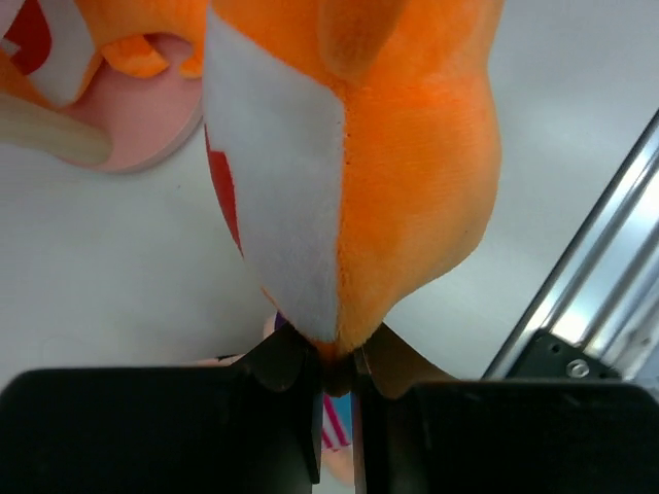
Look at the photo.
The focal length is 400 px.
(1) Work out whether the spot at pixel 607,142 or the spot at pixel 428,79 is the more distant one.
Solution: The spot at pixel 607,142.
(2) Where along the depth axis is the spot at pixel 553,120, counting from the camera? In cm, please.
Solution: 31 cm.
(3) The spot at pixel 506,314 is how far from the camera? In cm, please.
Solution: 32 cm.
